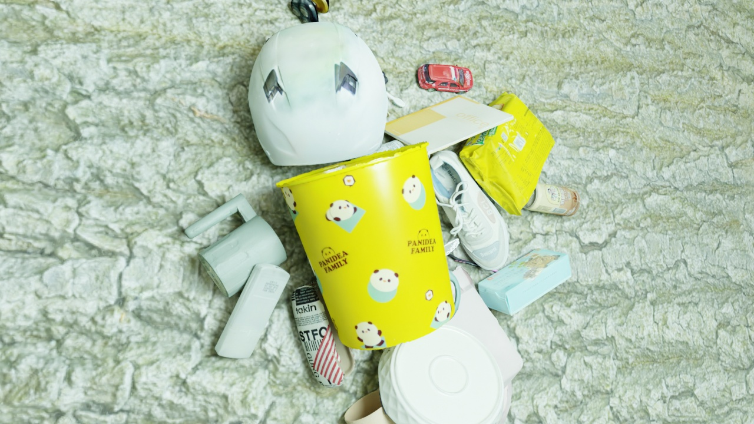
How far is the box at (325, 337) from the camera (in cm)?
85.5
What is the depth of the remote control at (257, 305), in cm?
79.4
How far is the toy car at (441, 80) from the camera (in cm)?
105.6
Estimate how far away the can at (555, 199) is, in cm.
109.7
